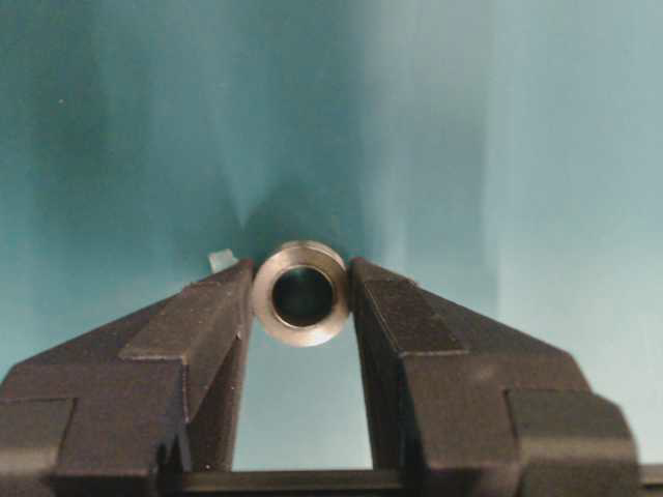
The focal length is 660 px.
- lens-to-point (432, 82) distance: 16.3 cm
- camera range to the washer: 17.3 cm
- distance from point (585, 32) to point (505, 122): 2.9 cm
